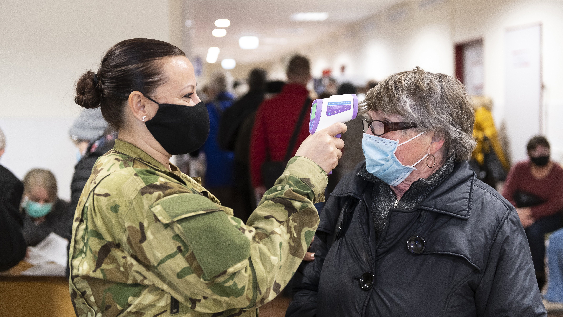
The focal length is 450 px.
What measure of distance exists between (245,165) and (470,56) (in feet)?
16.0

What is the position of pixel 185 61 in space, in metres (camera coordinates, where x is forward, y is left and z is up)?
(1.22, 0.26, 0.26)

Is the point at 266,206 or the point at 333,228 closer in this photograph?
the point at 266,206

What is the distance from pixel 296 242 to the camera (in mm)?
1135

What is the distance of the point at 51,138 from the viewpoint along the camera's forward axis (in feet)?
10.6

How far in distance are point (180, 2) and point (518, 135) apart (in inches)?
189

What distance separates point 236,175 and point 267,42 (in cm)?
1145

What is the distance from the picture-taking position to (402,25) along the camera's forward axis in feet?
30.6

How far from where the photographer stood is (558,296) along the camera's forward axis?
364cm

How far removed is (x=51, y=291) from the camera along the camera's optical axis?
270 centimetres

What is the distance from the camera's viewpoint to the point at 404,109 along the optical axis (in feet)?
5.20

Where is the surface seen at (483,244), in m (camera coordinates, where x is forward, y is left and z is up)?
(1.38, -0.61, -0.26)

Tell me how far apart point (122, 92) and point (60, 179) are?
2421mm

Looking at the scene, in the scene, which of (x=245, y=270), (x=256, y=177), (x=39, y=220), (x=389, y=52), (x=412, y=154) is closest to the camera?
(x=245, y=270)

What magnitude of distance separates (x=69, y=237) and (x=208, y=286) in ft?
5.18

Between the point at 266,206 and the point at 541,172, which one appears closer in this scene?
the point at 266,206

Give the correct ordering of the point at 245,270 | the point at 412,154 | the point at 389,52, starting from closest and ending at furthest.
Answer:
the point at 245,270 < the point at 412,154 < the point at 389,52

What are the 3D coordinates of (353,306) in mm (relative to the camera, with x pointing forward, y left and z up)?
(1489, -237, -487)

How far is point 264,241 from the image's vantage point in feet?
3.57

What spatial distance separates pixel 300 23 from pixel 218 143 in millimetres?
7476

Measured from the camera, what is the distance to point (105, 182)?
1.07m

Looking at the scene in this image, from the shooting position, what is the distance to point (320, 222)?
1.71 m

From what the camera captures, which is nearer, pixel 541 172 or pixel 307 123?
pixel 307 123
